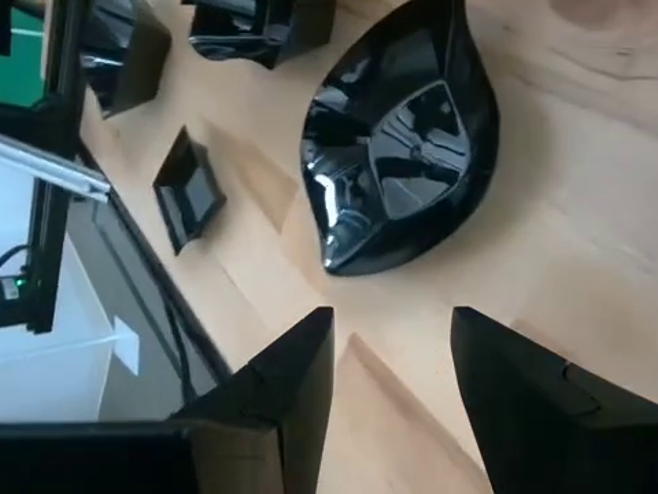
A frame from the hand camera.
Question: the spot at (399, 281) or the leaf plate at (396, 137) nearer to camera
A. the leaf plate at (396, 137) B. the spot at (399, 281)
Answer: A

